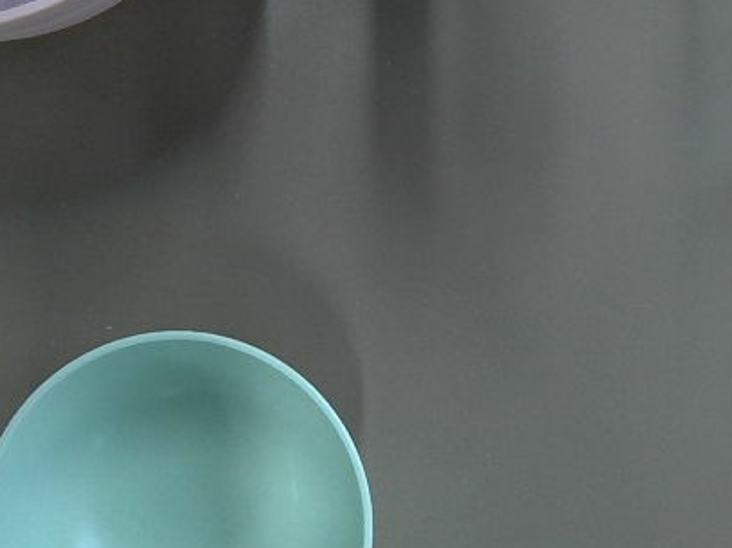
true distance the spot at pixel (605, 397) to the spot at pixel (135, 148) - 22.0 cm.
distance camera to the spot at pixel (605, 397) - 35.1 cm.
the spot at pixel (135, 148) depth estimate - 33.9 cm.
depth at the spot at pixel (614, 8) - 35.2 cm.
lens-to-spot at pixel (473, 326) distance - 34.8 cm.
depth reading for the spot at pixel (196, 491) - 33.6 cm.
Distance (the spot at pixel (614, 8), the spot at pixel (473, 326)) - 14.6 cm.
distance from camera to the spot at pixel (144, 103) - 34.0 cm.
